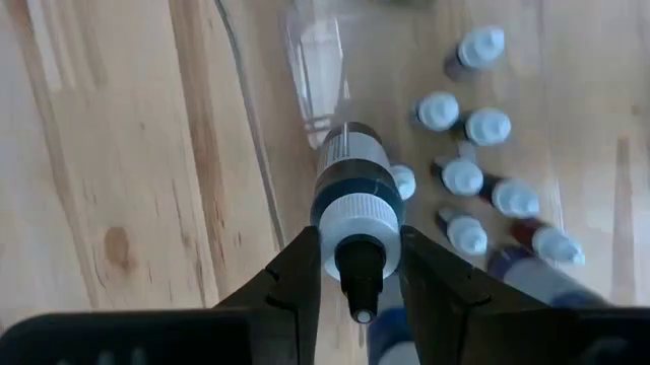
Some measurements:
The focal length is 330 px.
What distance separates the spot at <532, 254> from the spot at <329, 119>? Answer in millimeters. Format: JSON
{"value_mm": 146}
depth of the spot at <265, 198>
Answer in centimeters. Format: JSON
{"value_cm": 21.8}
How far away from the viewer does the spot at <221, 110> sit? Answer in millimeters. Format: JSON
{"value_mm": 209}
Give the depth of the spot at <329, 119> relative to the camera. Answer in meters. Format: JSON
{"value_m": 0.208}
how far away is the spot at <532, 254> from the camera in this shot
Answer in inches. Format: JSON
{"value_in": 7.5}
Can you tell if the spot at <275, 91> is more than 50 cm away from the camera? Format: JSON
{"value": false}
